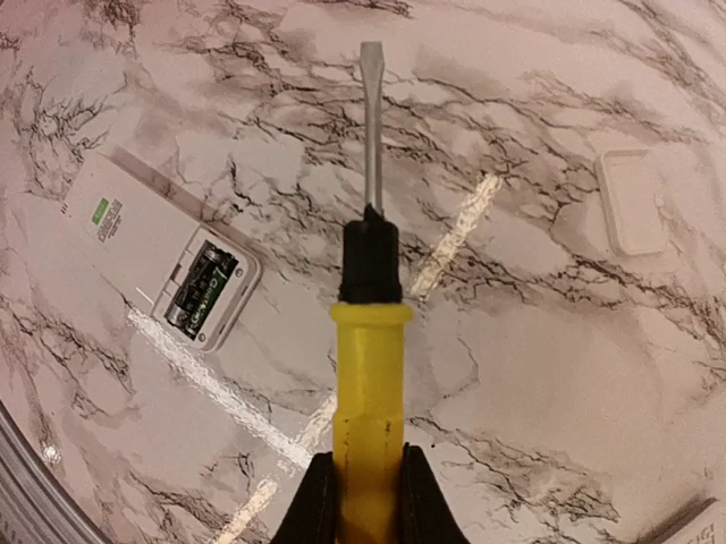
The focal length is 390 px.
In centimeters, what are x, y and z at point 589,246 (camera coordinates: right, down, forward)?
(11.5, -1.1, 16.9)

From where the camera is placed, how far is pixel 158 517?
0.180 m

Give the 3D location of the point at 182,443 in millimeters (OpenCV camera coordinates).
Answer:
(-93, 94, 183)

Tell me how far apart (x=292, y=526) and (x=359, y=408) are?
30 millimetres

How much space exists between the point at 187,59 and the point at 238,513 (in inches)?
10.72

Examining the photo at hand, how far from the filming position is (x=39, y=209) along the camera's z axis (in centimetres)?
21.7

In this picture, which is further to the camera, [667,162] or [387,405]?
[667,162]

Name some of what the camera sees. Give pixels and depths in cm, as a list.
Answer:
- screwdriver (370, 374): 8.4 cm
- small flat grey cover plate (632, 202): 16.7 cm

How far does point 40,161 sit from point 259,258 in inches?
8.22

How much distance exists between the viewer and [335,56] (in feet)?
0.649

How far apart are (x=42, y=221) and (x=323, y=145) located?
208mm

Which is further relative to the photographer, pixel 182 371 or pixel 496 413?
pixel 182 371

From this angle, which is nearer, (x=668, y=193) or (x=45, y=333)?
(x=668, y=193)

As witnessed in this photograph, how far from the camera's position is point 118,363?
0.193 m

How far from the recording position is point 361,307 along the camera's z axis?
0.084 meters

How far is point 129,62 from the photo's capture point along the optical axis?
22.1 cm

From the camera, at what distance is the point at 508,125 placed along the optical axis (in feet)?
0.593

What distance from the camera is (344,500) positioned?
0.264 feet
